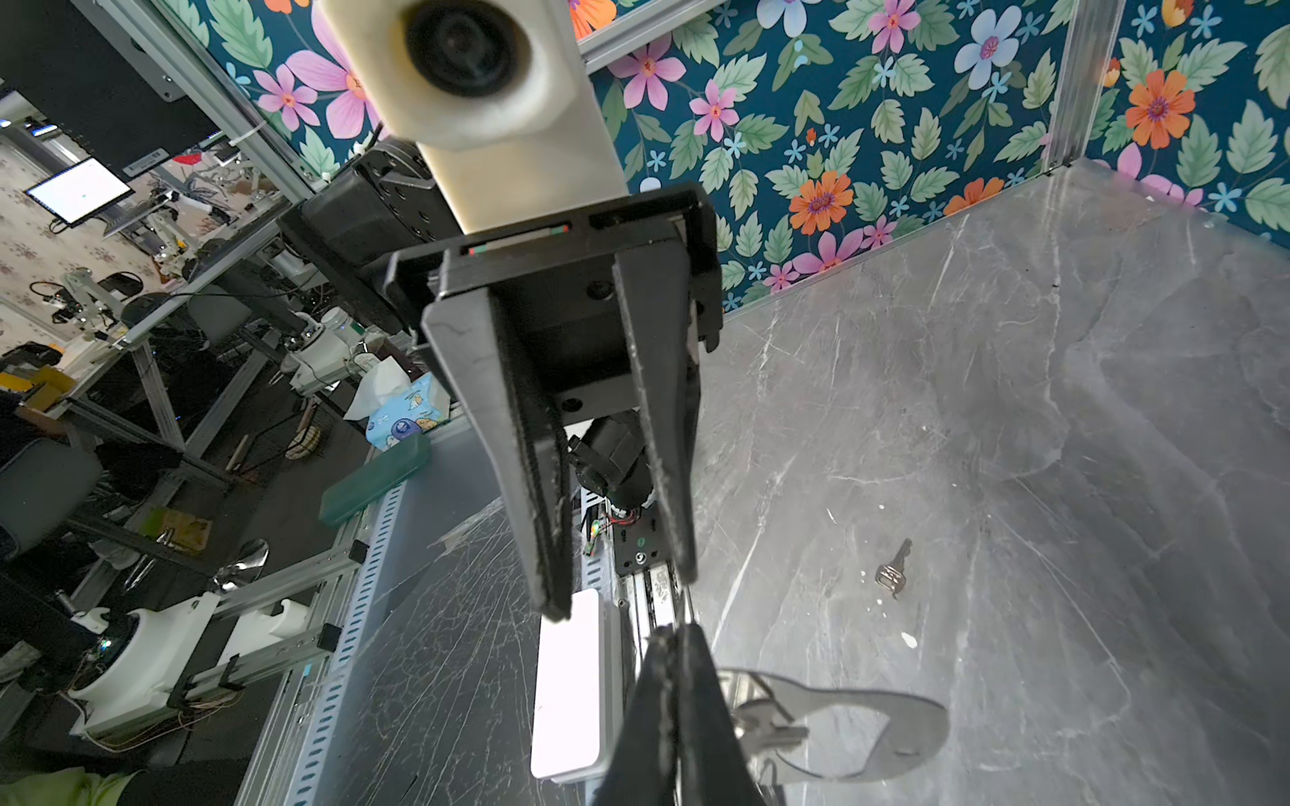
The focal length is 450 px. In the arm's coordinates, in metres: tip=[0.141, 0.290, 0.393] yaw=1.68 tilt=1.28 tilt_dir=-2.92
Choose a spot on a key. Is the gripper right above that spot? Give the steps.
Key: pixel (889, 577)
Where the gripper would land: below the image
Offset right in the image ≈ 0.084 m
Offset up in the image ≈ 0.156 m
Image right, in the arm's axes = (cos(yaw), sin(yaw)) = (cos(1.68), sin(1.68)) = (-0.109, 0.994)
Image up, in the arm's axes = (-sin(yaw), cos(yaw)) = (-0.994, -0.109)
Move = offset right * image right + offset up * image up = 0.084 * (-0.109, 0.994) + 0.156 * (-0.994, -0.109) = (-0.164, 0.066) m
Target = tip + move = (0.141, 0.290) + (-0.164, 0.066) = (-0.023, 0.356) m
Distance to move = sqrt((-0.164)^2 + 0.066^2) = 0.177 m
Lined up (within 0.02 m)? 0.177 >= 0.02, so no
